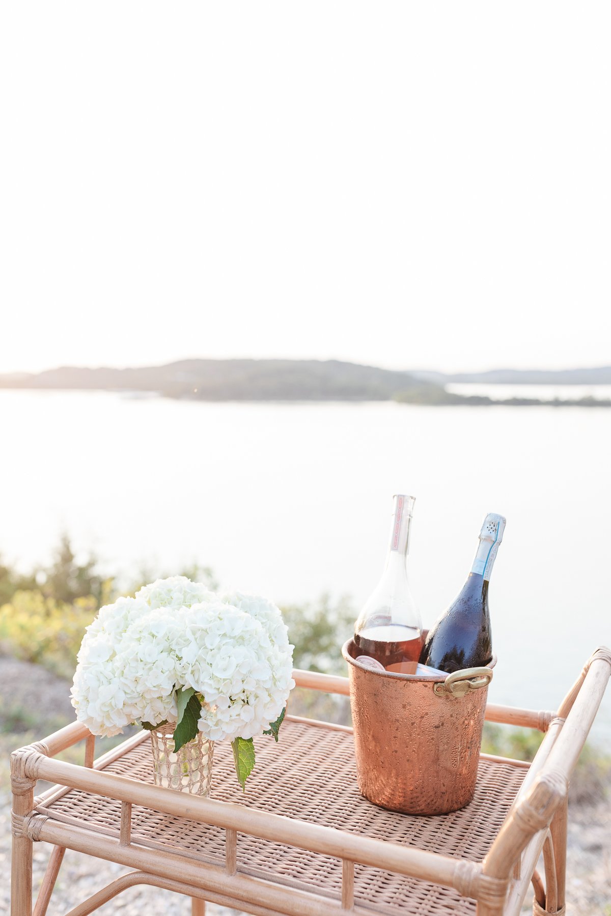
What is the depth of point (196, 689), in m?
0.749
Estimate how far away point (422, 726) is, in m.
0.812
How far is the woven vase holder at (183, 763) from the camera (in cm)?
82.8
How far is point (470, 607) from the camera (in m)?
0.886
